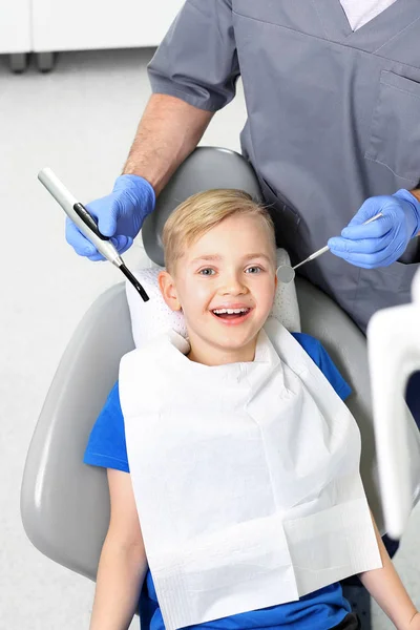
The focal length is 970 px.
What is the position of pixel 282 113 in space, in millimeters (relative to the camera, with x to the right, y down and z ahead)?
(118, -326, 1576)

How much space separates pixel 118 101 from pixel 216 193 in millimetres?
1997

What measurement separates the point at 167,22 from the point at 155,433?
241cm

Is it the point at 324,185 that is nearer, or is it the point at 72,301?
the point at 324,185

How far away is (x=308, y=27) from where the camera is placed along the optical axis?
1.52 m

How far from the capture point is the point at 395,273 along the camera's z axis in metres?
1.62

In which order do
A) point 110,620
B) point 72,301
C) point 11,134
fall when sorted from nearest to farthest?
point 110,620 < point 72,301 < point 11,134

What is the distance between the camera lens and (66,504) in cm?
143

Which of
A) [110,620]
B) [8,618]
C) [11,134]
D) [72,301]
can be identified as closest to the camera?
[110,620]

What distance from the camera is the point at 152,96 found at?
5.79ft

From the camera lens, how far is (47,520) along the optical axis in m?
1.40

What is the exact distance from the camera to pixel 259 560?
1419mm

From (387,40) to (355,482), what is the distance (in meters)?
0.67

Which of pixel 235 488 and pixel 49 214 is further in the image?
pixel 49 214

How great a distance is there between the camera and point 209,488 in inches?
56.6

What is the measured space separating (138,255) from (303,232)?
3.84ft

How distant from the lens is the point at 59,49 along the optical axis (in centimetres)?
346

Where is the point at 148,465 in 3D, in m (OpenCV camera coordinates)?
(-0.09, 0.22, 1.43)

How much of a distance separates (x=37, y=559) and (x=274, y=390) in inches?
30.2

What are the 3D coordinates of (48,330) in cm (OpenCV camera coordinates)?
(-42, 4, 252)

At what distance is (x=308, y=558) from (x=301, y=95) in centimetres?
72

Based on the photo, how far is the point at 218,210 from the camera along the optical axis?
1.52 meters

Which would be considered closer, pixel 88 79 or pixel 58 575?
pixel 58 575
